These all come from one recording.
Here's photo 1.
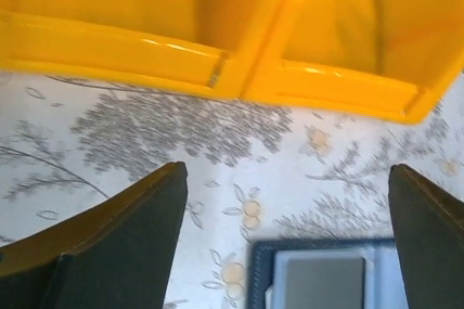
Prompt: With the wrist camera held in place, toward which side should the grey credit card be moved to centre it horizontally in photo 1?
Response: left

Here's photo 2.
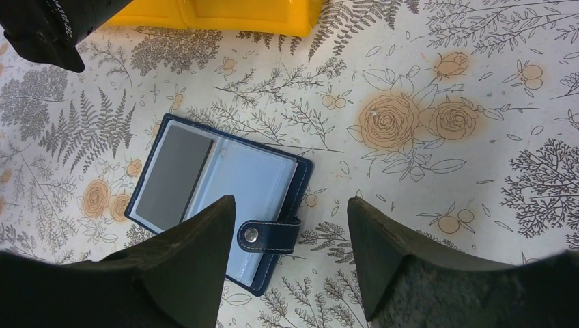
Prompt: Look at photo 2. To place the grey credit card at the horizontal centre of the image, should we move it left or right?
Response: right

